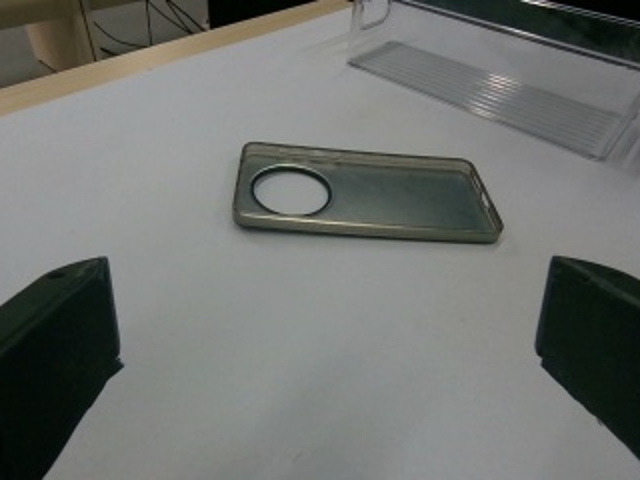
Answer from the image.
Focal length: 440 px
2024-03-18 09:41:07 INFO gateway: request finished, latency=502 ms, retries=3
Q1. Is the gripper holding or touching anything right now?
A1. No, the gripper's jaws are open and not holding anything.

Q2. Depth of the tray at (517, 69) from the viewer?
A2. 38 centimetres

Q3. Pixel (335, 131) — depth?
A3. 36 centimetres

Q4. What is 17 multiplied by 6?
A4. It is 102.

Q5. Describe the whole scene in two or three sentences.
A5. A translucent grey phone case with a round camera cutout lies on a white surface. Behind it on the right is a clear plastic container with a ribbed base, and two dark gripper jaws reach in from the left and right edges. Some dark cables are visible in the background at the upper left.

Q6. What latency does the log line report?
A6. 502 ms

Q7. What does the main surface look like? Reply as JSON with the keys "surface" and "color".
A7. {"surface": "tabletop", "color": "white"}

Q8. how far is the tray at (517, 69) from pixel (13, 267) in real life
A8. 40 centimetres

